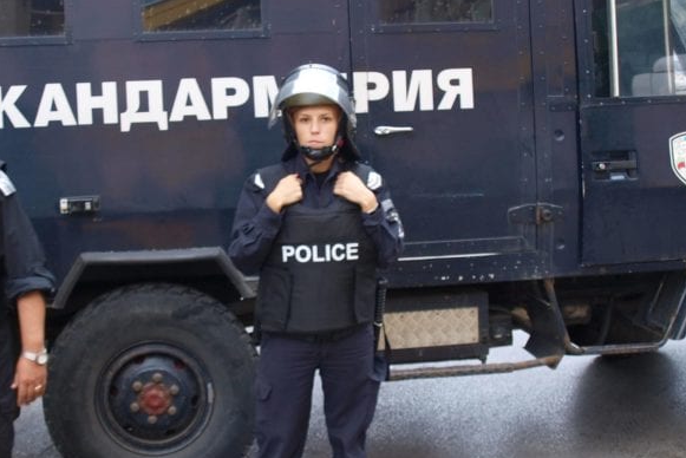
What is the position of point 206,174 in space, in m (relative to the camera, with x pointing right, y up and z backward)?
(-0.56, 0.23, -4.54)

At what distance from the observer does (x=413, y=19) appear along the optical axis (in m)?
4.68

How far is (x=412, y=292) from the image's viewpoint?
4913 millimetres

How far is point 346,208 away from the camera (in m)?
3.75

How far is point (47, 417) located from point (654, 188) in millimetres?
2828

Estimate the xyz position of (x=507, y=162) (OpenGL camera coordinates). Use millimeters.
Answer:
(714, 291, -4819)

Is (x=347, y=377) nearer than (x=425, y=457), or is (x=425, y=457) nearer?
(x=347, y=377)

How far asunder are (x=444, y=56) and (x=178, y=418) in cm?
190

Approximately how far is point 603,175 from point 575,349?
0.81 meters

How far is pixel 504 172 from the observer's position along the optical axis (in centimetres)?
482

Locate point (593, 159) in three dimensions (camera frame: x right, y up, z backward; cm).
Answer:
(111, 31, -493)

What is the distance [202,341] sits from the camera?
4603 millimetres

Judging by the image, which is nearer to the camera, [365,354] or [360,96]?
[365,354]

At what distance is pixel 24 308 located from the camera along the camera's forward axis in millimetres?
3631

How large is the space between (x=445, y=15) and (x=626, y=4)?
34.7 inches

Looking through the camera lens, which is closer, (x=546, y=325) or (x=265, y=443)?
(x=265, y=443)

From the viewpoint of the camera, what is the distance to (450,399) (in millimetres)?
6173

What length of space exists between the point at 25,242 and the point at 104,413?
122 centimetres

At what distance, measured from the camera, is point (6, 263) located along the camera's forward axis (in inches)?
142

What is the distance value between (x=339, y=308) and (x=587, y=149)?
1.70m

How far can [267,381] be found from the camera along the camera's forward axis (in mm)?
3882
